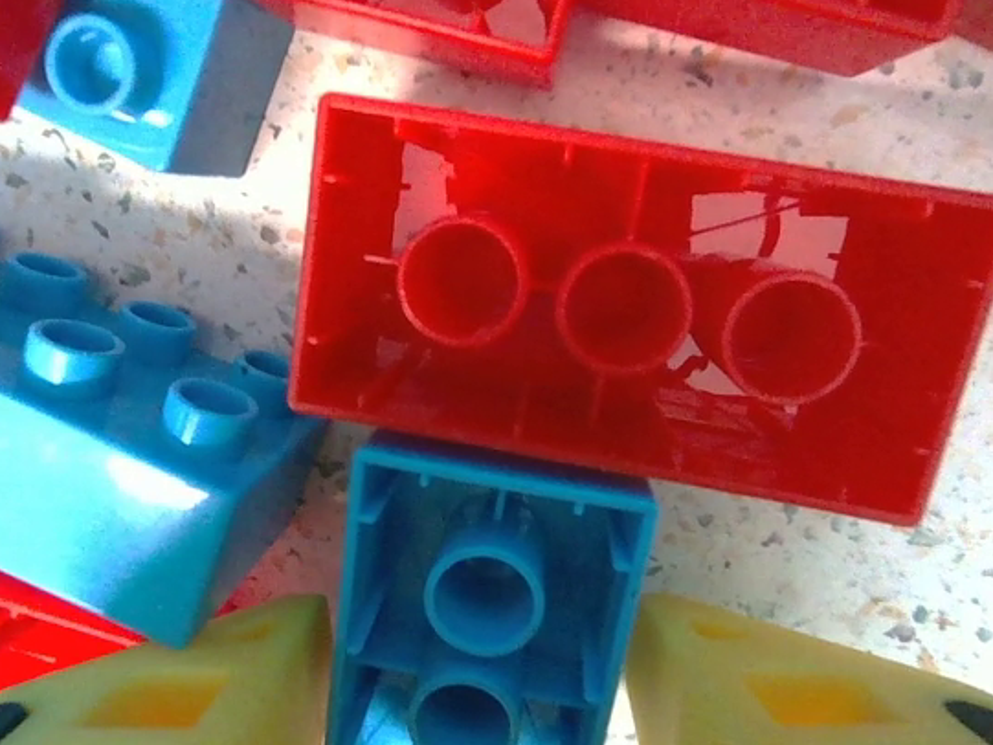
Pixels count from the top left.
(1) What does the long red brick at (639, 311) measure across? Answer in a sentence.
Solution: A grasp on the long red brick at (639, 311) requires a jaw opening of about 1.2 inches.
(2) What is the length of the long red brick at (639, 311) at its widest or tallest, whichever is longer? Answer in a sentence.
Solution: Judging from the image, the long red brick at (639, 311) is about 2.5 inches long.
(3) how far is the studded blue block at (79, 448) from the blue brick at (483, 622) in real life
Answer in a sentence.
Solution: The distance separating the blue brick at (483, 622) and the studded blue block is roughly 1.8 inches.
